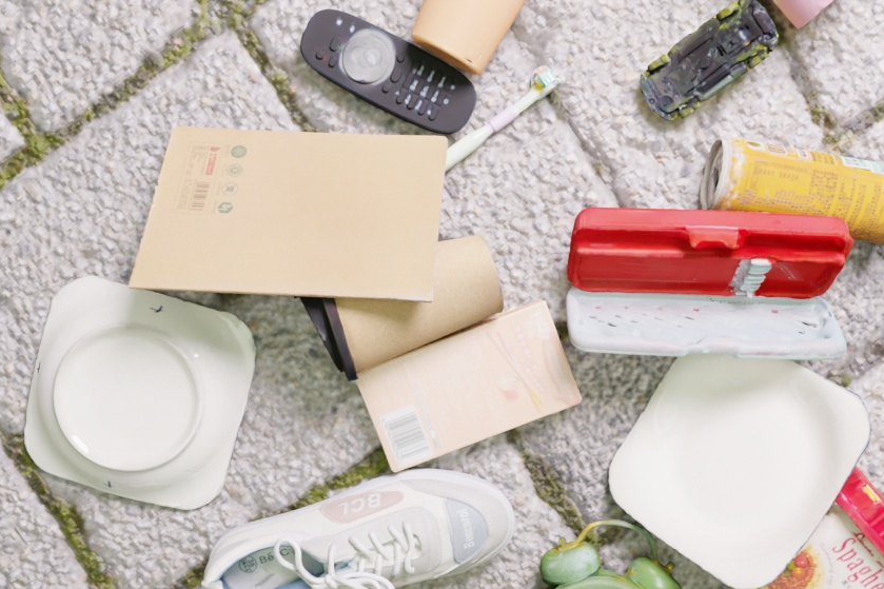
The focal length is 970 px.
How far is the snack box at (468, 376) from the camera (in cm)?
74.4
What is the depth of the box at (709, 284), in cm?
70.2
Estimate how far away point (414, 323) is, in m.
0.66
